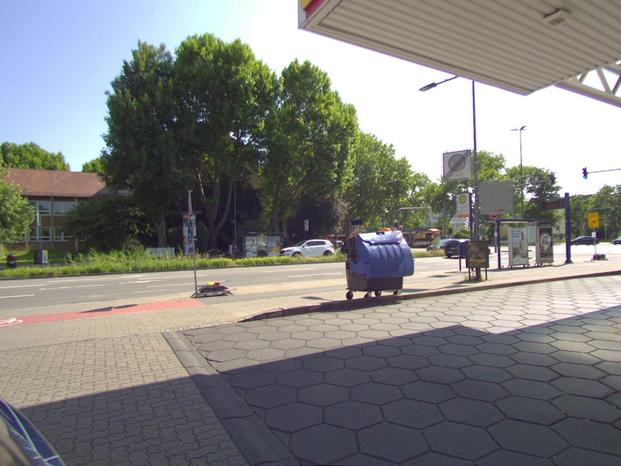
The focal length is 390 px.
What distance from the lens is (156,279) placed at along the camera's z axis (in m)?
18.1

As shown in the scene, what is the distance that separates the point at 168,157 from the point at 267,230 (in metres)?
12.4

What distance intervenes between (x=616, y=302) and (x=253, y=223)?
3610 centimetres

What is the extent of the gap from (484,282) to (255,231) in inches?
1218

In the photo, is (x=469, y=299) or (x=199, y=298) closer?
(x=469, y=299)

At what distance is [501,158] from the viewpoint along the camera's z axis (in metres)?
75.7

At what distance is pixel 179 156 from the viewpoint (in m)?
36.7

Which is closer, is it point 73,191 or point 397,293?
point 397,293

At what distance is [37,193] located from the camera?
56.8m

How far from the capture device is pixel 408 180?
63529 millimetres

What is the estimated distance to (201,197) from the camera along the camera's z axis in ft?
141

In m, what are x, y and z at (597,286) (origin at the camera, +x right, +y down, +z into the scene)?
(7.44, 1.35, 9.72)

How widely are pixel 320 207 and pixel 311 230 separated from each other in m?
2.87

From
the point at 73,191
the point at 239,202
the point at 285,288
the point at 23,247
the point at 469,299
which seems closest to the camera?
the point at 469,299

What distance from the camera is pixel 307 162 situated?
39.3 meters

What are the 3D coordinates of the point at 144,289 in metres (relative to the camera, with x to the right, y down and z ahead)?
(-6.16, 2.03, 14.69)

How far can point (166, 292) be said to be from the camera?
45.3 ft

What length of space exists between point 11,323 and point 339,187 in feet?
134

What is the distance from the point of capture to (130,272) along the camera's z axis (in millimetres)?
20624

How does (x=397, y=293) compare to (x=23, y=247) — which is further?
(x=23, y=247)

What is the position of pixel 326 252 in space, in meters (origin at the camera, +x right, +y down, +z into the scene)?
(1.23, 1.50, 29.70)

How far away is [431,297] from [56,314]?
8587mm

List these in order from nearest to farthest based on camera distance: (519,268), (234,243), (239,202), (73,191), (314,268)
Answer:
(519,268), (314,268), (234,243), (239,202), (73,191)
